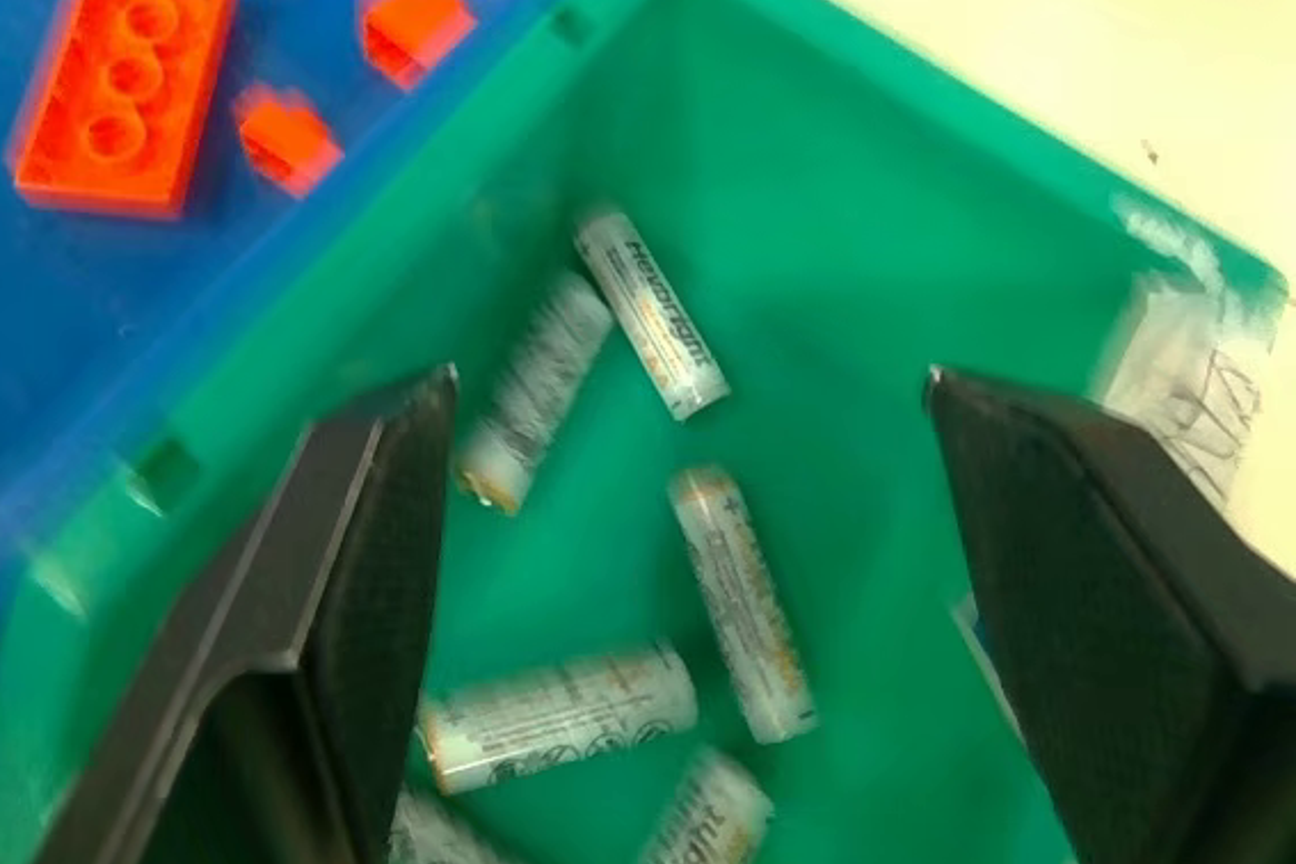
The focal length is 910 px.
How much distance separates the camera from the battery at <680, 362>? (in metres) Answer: 0.199 metres
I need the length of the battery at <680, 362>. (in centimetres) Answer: 4.9 centimetres
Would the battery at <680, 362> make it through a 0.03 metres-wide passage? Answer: yes
